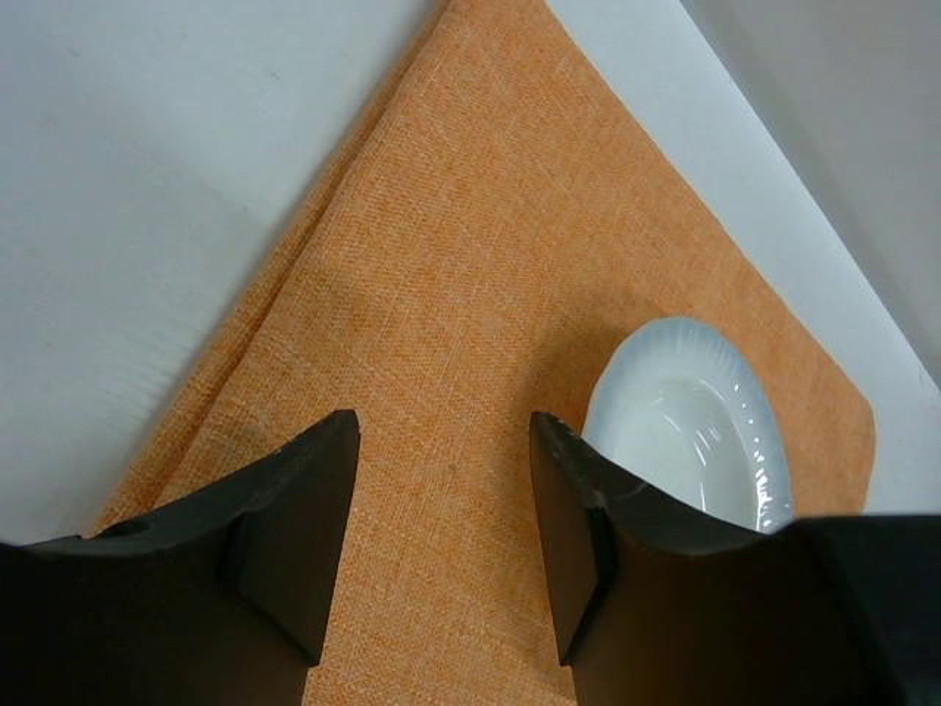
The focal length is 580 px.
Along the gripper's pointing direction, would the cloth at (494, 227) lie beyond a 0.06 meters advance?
yes
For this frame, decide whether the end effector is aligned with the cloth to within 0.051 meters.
yes
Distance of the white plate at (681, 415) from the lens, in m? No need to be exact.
0.30 meters
